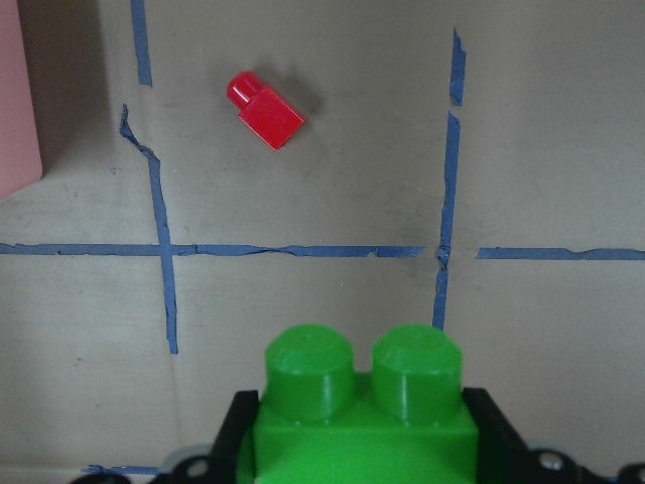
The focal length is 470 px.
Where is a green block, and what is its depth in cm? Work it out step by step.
Position in the image: (395, 424)
Edges: (261, 404), (464, 404)
Size in the image = 464 - 261 = 203 px
True size ≈ 5.9 cm
Depth = focal length × true size / size in the image = 470 × 5.9 / 203 = 13.7 cm
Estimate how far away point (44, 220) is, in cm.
39.3
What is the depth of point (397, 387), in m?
0.13
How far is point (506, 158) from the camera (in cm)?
36.5
